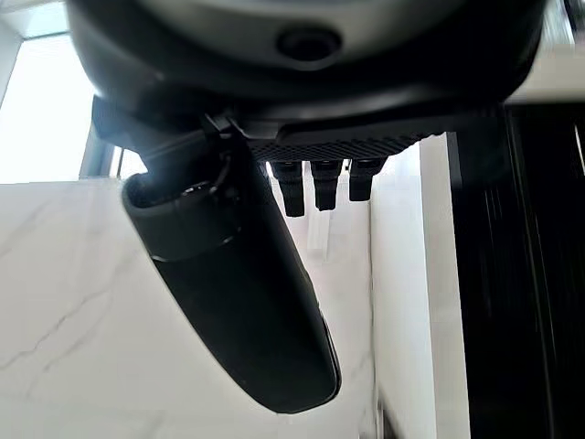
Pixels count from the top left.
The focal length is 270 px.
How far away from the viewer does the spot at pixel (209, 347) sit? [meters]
0.073 meters
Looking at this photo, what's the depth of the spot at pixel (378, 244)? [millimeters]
669 millimeters
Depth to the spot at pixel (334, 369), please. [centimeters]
8.3 centimeters
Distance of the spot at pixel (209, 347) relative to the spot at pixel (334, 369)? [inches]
1.5 inches
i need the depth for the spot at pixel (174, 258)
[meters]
0.060 meters
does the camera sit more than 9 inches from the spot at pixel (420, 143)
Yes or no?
Yes
